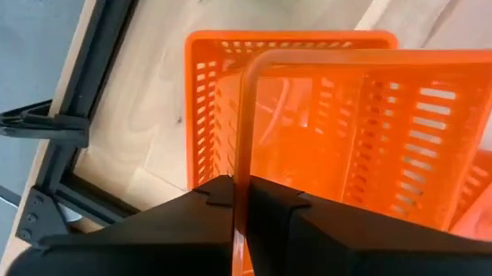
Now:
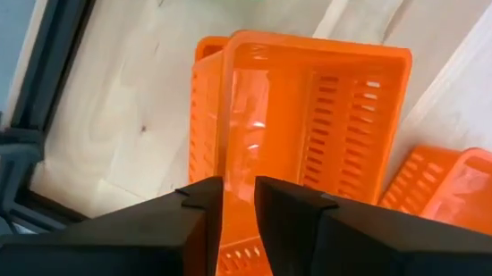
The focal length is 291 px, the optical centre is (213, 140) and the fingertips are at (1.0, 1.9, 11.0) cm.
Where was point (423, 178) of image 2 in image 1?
[465, 181]
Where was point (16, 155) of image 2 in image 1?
[64, 140]
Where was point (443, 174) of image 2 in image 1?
[489, 178]
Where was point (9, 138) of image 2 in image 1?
[58, 125]
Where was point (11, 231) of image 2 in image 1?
[57, 214]
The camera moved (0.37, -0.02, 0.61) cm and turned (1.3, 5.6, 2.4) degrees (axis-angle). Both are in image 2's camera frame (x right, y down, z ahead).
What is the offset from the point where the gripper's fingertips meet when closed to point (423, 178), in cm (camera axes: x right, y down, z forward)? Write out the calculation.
Same point in image 1: (465, 181)
Lens distortion: small
Corrected for the turn = (465, 181) rotated by (-1.3, -5.6, -2.4) degrees = (421, 175)
Shift in y = 175 - 178 = -3 px, too small to triangulate
Depth ≈ 20.2 cm
Right of the camera ≈ 14.8 cm
Down from the camera ≈ 2.7 cm
Offset = (right, down, depth) - fingertips = (14.8, 2.7, 20.2) - (1.0, 1.9, 11.0) = (13.8, 0.8, 9.2) cm
If I closed now, would that point be between the fingertips? no
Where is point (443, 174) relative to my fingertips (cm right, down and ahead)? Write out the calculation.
Same point in image 1: (489, 178)
Lens distortion: small
Corrected for the turn = (489, 178) rotated by (-1.3, -5.6, -2.4) degrees = (441, 171)
Shift in y = 171 - 174 = -3 px, too small to triangulate
Depth ≈ 19.2 cm
Right of the camera ≈ 15.4 cm
Down from the camera ≈ 2.3 cm
Offset = (right, down, depth) - fingertips = (15.4, 2.3, 19.2) - (1.0, 1.9, 11.0) = (14.4, 0.4, 8.2) cm
If I closed now, would that point be between the fingertips? no
